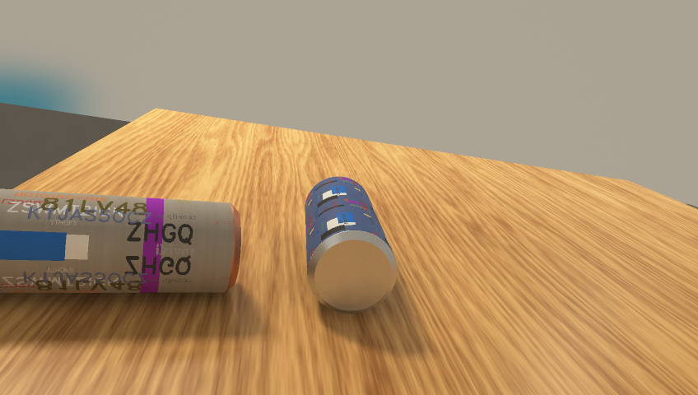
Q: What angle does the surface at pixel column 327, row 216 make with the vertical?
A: 51°
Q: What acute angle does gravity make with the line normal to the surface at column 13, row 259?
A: 87°
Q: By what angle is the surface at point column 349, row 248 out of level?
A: 90°
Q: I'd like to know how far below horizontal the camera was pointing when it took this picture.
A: 16°
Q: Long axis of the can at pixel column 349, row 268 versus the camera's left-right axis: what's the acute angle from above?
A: 85°
